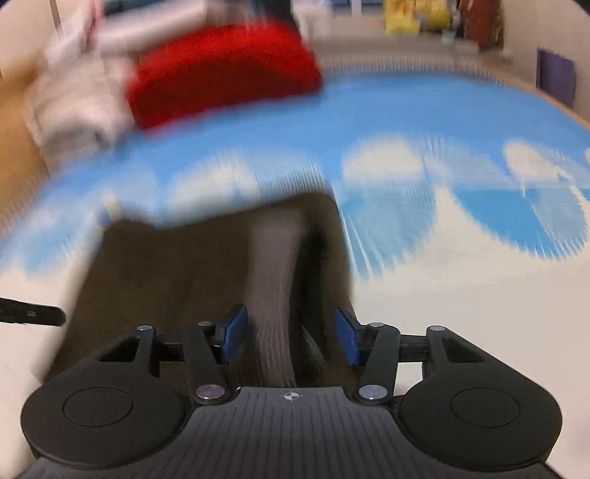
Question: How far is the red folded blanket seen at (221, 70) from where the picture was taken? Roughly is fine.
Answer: ~578 mm

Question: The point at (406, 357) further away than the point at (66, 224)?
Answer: nope

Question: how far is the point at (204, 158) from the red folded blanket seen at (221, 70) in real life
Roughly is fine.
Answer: ~272 mm

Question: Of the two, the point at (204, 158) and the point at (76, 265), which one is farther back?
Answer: the point at (204, 158)

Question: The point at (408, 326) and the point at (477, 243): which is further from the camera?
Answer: the point at (477, 243)

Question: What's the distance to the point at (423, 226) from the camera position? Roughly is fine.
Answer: ~291 mm

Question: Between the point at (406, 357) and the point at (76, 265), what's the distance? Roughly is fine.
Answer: ~493 mm

